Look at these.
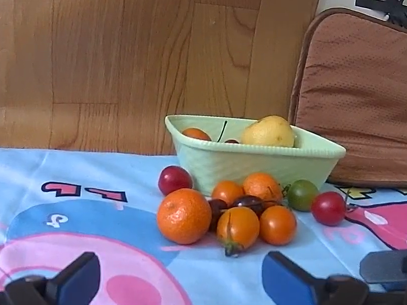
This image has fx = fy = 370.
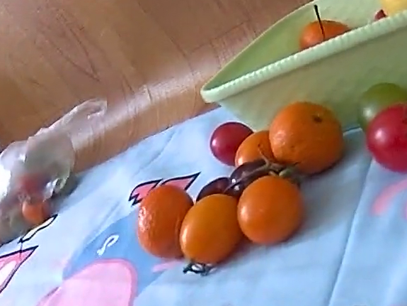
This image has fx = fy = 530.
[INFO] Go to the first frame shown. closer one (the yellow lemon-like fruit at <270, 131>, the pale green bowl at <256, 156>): The pale green bowl.
